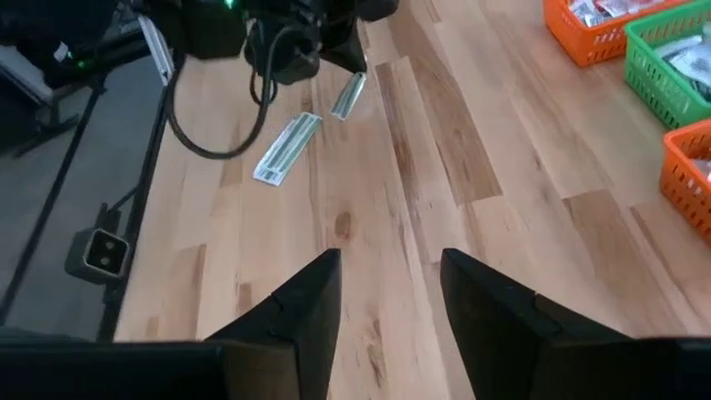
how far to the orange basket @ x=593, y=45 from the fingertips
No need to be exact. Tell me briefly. The orange basket @ x=593, y=45 lies roughly 36 cm from the fingertips.
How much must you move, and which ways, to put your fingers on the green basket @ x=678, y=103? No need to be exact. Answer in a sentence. In the end effector's own frame, reaching the green basket @ x=678, y=103 takes a move of 24 cm to the right, 3 cm up and 20 cm forward.
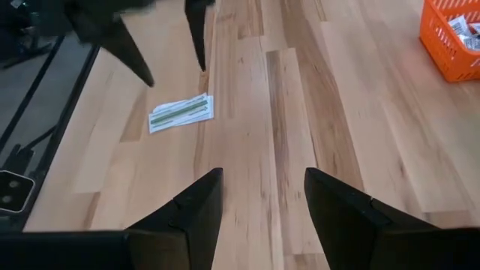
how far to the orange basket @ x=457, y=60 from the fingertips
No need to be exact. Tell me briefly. The orange basket @ x=457, y=60 lies roughly 28 cm from the fingertips.
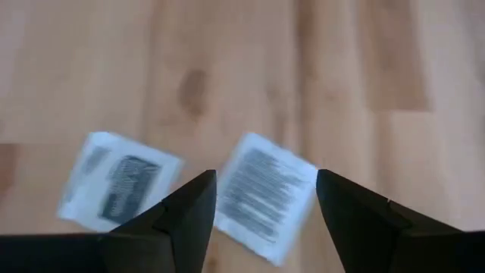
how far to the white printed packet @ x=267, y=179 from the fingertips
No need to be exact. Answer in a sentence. The white printed packet @ x=267, y=179 lies roughly 3 cm from the fingertips.
